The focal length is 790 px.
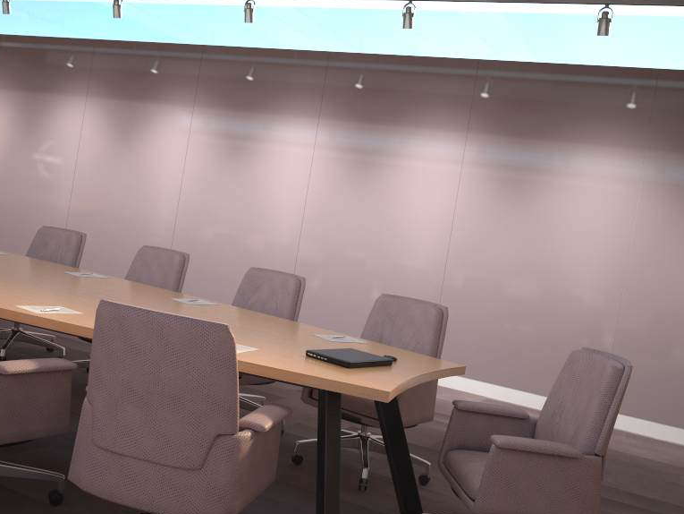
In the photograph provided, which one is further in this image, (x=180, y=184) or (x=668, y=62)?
(x=180, y=184)

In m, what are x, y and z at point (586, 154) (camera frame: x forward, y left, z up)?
(6.92, -2.13, 0.89)

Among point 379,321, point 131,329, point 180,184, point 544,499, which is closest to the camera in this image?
point 131,329

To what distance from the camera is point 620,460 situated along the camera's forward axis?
5631mm

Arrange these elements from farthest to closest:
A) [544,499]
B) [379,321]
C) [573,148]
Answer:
[573,148]
[379,321]
[544,499]

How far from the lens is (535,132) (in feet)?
23.3

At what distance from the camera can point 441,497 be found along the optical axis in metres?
4.16

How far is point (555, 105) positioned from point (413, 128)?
1.33 m

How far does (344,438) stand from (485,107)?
4.00m

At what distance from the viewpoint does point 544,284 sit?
704 cm

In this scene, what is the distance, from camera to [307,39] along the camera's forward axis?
8457mm

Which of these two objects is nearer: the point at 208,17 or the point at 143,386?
the point at 143,386

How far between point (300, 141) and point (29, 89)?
12.8ft

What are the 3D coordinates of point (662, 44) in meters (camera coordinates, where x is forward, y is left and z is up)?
(7.00, -2.82, 1.87)

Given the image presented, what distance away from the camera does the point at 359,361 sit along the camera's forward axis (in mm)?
3208

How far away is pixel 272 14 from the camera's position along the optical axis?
8651 mm

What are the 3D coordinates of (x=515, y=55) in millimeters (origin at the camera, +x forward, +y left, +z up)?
(7531, -1650, 1919)

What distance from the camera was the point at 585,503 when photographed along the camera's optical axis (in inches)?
119

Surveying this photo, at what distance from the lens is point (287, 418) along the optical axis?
17.2ft

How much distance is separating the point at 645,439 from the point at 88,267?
615cm

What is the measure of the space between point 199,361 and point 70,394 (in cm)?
93

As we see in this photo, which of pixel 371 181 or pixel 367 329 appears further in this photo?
pixel 371 181

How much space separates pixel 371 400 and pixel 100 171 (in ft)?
19.8
